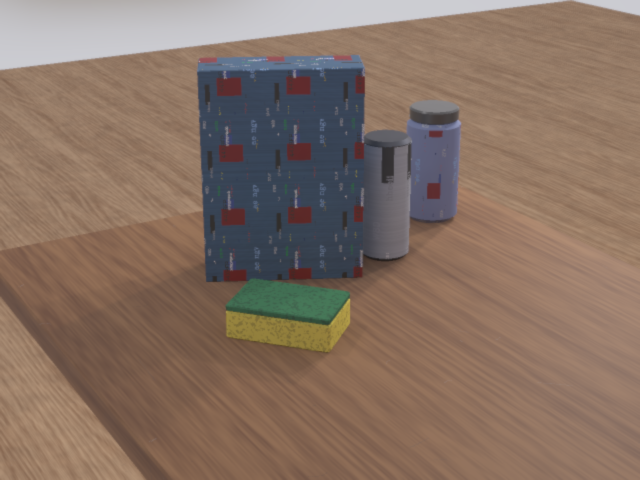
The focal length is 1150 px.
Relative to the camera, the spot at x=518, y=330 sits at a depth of 43 in.
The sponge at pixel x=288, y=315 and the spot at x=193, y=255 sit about 10 in from each other.
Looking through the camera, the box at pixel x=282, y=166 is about 45 in away.
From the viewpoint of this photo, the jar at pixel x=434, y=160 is 51 in away.
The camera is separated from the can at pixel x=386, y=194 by 47 in.
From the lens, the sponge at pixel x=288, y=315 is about 41 in away.
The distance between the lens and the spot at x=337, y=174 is 45 in.
